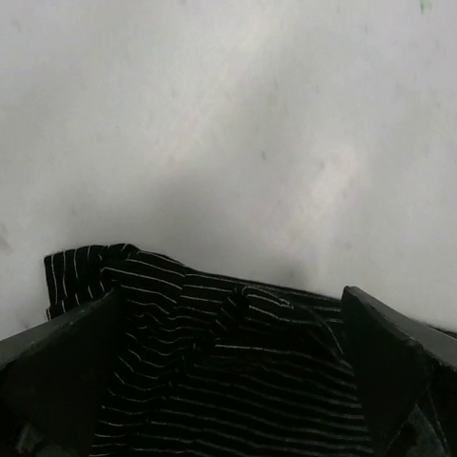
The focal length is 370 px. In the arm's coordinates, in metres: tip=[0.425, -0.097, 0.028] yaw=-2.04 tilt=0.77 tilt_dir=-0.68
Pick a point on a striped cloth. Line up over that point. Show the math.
Striped cloth: pixel (231, 367)
Going straight down, the gripper lands at: (231, 287)
Offset right in the picture ≈ -0.001 m
Offset up in the picture ≈ -0.033 m
Picture right, in the arm's axes = (cos(yaw), sin(yaw)) = (cos(-2.04), sin(-2.04)) = (-0.452, -0.892)
Picture up, in the arm's axes = (-sin(yaw), cos(yaw)) = (0.892, -0.452)
Move = offset right · picture right + offset up · picture up = -0.001 · (-0.452, -0.892) + (-0.033) · (0.892, -0.452) = (-0.029, 0.016) m
Target = tip + move = (0.425, -0.097) + (-0.029, 0.016) = (0.396, -0.081) m
Length of the move = √((-0.029)² + 0.016²) = 0.033 m
Lined up to begin with (within 0.02 m)? 0.033 ≥ 0.02, so no
